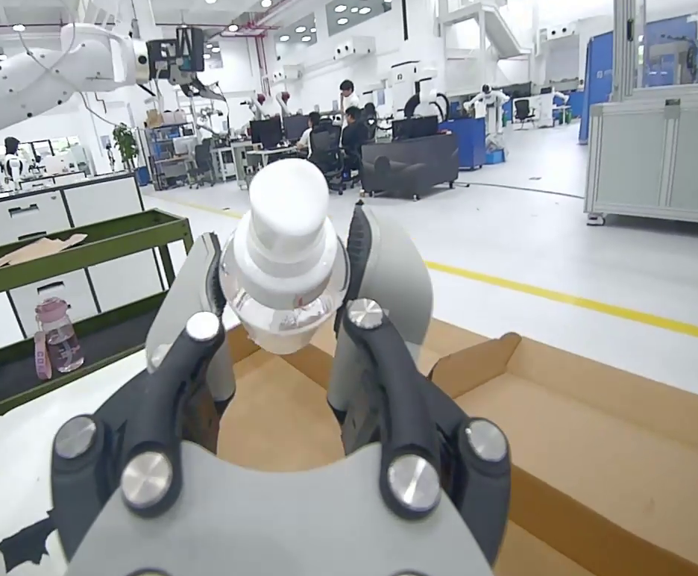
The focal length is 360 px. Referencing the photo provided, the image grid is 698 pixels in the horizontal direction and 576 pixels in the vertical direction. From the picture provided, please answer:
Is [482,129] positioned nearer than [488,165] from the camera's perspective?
Yes

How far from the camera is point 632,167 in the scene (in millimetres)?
2551

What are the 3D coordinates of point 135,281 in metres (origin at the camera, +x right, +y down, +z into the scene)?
(-1.224, -0.016, 1.867)

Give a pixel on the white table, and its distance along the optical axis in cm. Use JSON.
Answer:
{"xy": [14, 476], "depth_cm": 43.7}

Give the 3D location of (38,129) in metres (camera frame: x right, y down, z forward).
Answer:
(-5.408, -2.686, 5.033)

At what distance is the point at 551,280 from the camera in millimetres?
2095

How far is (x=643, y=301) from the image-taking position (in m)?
1.85

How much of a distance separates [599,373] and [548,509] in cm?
24.7

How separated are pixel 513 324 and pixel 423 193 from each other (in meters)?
2.90

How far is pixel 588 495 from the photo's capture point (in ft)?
1.09

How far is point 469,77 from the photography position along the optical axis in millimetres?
6371

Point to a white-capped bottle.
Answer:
(285, 207)

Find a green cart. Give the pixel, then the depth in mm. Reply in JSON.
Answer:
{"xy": [17, 276], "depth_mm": 695}

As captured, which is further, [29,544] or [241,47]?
[241,47]

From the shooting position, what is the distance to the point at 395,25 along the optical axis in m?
6.06

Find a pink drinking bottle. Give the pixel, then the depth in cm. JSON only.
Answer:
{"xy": [56, 336], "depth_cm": 90.1}

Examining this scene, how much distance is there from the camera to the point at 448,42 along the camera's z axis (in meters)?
6.12

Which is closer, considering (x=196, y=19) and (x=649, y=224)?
(x=649, y=224)

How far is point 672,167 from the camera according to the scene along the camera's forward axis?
2.41m

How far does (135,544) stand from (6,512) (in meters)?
0.57

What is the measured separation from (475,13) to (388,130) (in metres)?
3.47
